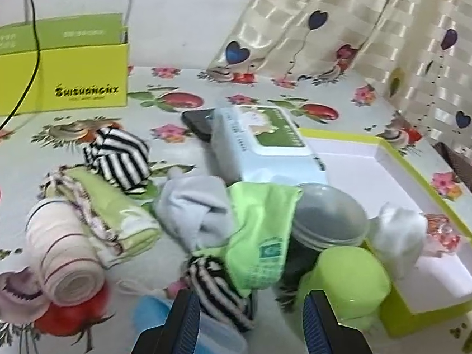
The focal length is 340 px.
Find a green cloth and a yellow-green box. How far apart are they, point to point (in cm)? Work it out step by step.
Green cloth: at (254, 255), depth: about 24.4 cm
Yellow-green box: at (74, 78), depth: about 41.5 cm
Gap across the image: about 33.2 cm
Depth gap = 41.5 - 24.4 = 17.1 cm
Distance = sqrt(gap across the image^2 + depth gap^2) = sqrt(33.2^2 + 17.1^2) = 37.3 cm
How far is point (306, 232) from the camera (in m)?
0.239
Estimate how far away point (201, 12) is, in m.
0.568
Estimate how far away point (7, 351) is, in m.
0.176
